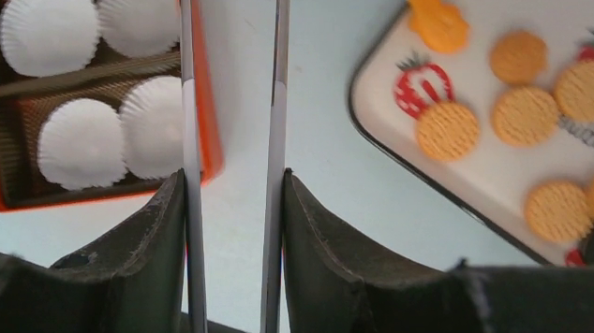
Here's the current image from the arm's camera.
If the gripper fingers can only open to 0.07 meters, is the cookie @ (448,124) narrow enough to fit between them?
Yes
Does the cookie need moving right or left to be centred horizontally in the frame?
Left
